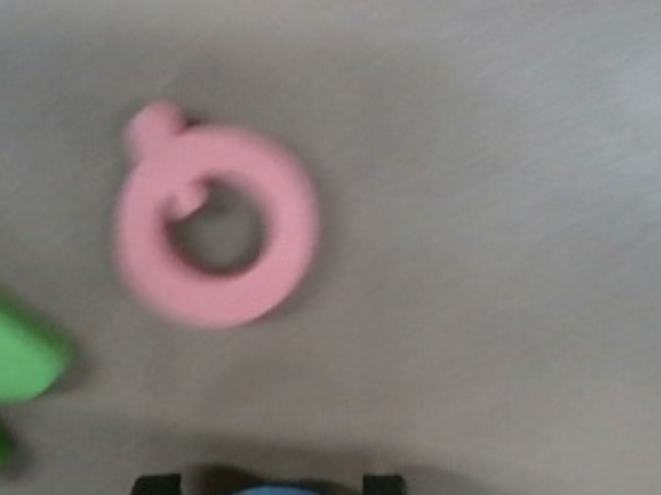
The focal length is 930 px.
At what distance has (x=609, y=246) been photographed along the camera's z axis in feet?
0.53

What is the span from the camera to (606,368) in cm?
16.3

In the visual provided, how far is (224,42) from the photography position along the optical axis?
0.16 m

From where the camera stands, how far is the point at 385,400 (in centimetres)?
16.5

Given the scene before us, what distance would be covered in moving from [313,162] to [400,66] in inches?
0.87

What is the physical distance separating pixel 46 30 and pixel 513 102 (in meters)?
0.08

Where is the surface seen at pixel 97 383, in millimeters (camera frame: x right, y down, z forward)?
(-41, 24, 166)

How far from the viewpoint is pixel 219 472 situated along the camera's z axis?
168 millimetres

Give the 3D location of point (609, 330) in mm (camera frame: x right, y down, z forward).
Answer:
(48, 14, 162)

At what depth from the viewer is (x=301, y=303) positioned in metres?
0.16

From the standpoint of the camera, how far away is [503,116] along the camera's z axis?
0.16 meters

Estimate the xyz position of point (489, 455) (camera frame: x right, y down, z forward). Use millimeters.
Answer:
(28, 36, 166)

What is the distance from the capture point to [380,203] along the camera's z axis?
6.32 inches

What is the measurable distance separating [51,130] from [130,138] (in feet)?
0.05

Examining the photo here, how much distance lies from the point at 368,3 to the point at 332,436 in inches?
2.97

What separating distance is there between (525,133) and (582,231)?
0.02m

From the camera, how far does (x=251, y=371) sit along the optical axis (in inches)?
6.50

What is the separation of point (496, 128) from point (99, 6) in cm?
7.1
